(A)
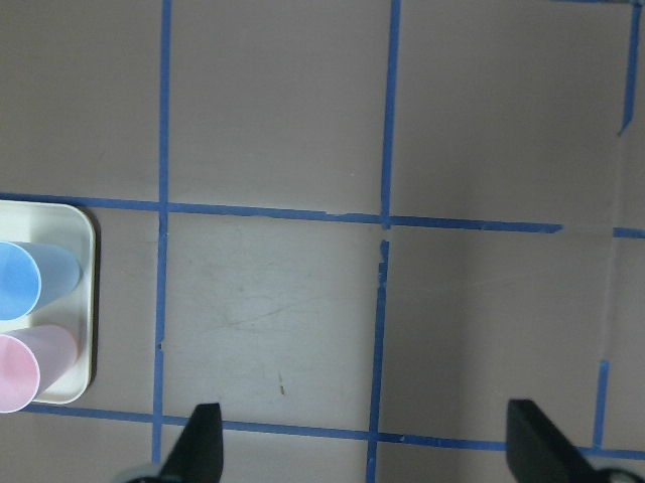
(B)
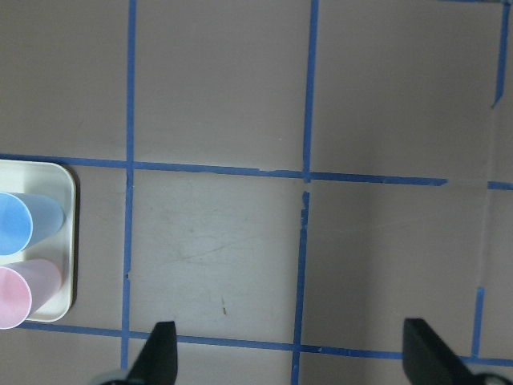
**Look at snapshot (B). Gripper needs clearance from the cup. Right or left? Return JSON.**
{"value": "right"}

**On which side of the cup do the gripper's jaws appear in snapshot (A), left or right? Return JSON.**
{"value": "right"}

